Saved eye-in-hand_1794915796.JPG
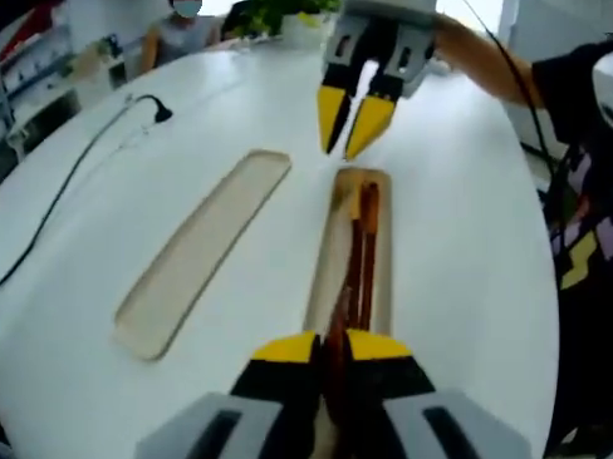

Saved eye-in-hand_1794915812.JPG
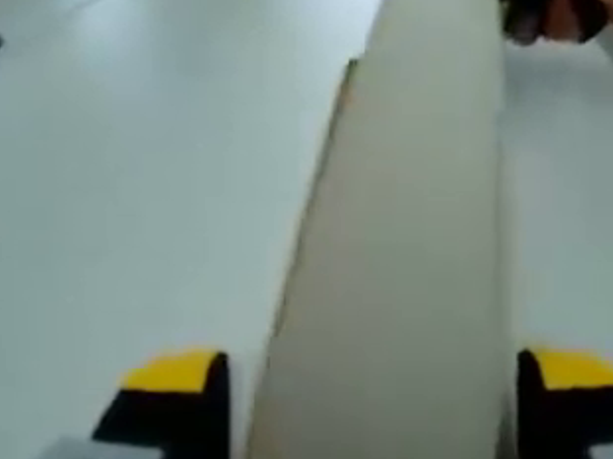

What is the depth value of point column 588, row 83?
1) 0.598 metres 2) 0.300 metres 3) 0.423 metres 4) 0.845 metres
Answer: 2)
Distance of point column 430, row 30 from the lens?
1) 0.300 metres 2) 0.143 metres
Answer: 2)
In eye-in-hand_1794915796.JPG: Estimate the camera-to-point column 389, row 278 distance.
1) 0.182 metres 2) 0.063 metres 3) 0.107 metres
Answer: 1)
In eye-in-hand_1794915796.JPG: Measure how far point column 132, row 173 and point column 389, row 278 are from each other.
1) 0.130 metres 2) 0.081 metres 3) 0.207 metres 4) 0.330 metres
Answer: 4)
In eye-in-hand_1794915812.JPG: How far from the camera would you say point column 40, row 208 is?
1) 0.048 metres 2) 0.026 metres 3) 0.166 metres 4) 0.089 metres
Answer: 3)
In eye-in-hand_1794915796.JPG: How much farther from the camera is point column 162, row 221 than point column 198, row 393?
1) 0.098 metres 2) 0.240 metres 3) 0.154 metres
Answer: 1)
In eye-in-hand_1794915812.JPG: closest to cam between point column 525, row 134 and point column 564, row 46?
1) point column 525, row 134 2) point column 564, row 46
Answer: 1)
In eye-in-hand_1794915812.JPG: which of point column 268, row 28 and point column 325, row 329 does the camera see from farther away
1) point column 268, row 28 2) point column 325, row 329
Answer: 1)
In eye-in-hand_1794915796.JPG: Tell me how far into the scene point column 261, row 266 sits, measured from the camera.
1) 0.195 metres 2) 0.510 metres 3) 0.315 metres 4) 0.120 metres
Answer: 1)
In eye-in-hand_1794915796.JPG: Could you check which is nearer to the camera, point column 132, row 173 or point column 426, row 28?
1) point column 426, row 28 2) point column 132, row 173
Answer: 1)
